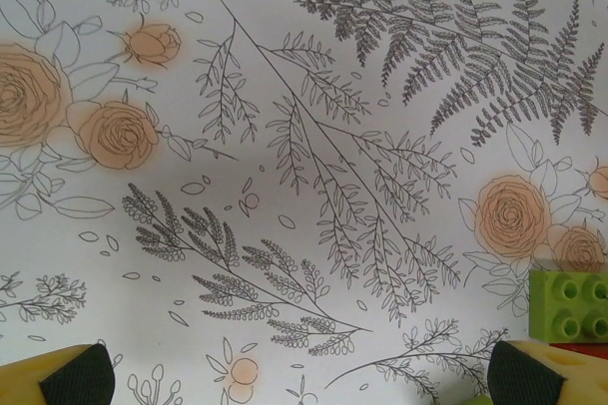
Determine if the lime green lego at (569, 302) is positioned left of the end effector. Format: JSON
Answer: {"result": false}
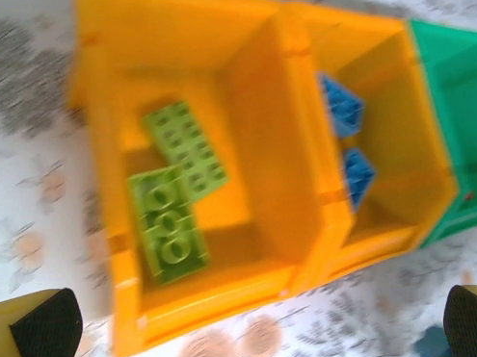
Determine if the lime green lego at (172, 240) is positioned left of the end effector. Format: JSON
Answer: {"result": true}
